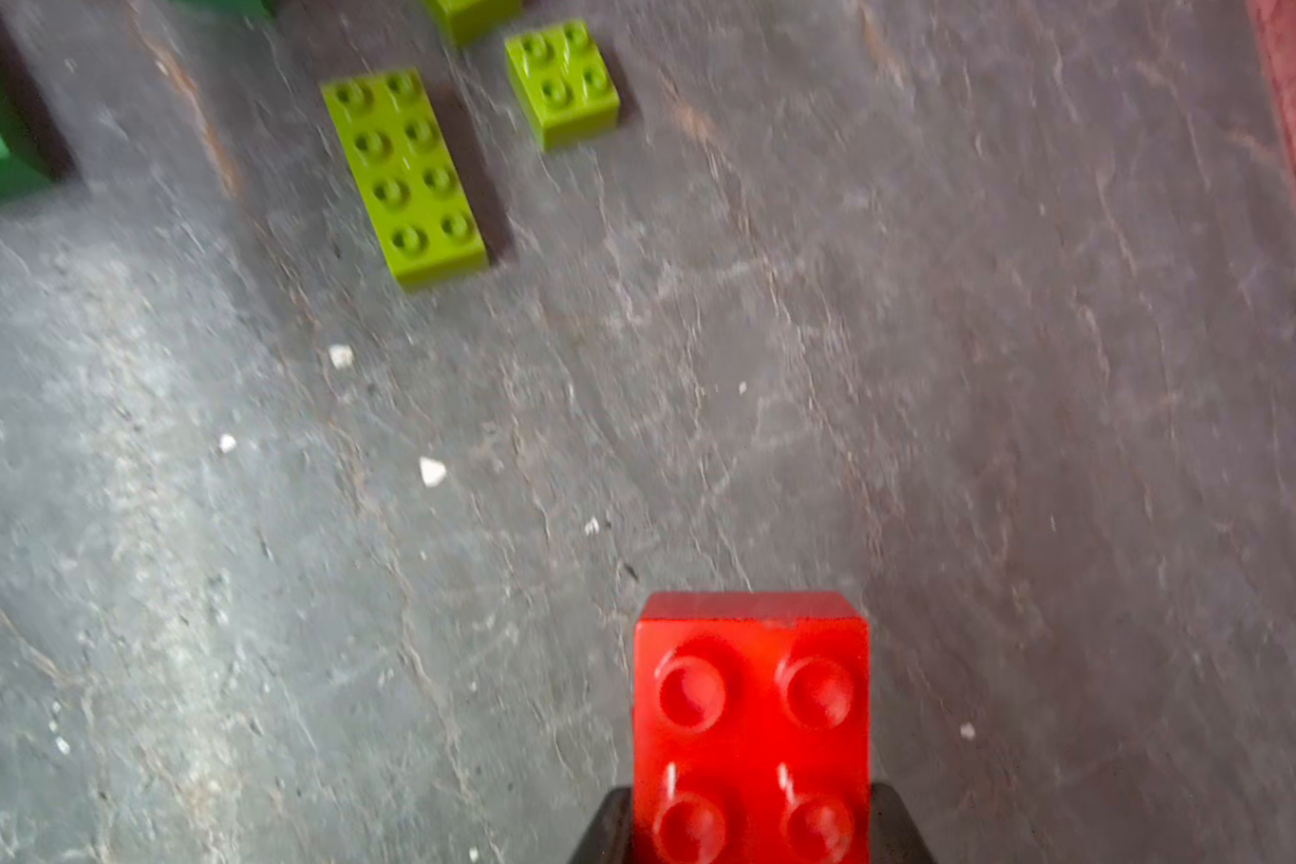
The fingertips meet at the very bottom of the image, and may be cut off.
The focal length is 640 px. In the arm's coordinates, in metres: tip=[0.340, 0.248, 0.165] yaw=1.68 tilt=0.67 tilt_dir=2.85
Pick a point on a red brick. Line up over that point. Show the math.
Red brick: pixel (749, 747)
Going straight down, the gripper lands at: (742, 831)
Error right in the image: about -0.002 m
Error up in the image: about 0.014 m
Image right, in the arm's axes = (cos(yaw), sin(yaw)) = (cos(1.68), sin(1.68)) = (-0.109, 0.994)
Image up, in the arm's axes = (-sin(yaw), cos(yaw)) = (-0.994, -0.109)
Move = error right * image right + error up * image up = -0.002 * (-0.109, 0.994) + 0.014 * (-0.994, -0.109) = (-0.014, -0.004) m
Target = tip + move = (0.340, 0.248) + (-0.014, -0.004) = (0.326, 0.244) m
Length of the move = sqrt((-0.014)^2 + (-0.004)^2) = 0.015 m
Lined up already (within 0.02 m)? 0.015 < 0.02, so yes
